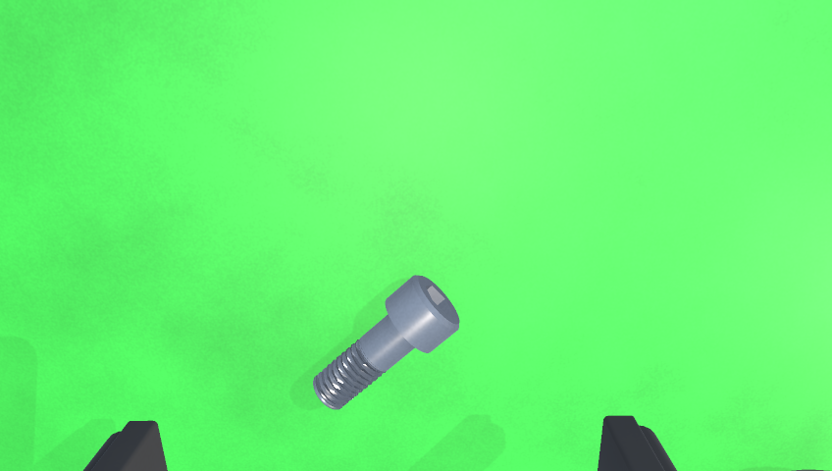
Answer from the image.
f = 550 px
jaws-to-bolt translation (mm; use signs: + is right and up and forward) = +1, +14, +24
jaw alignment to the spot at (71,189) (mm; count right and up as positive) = -84, +50
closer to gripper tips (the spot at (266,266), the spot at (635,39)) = spot at (266,266)
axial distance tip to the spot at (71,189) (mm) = 40
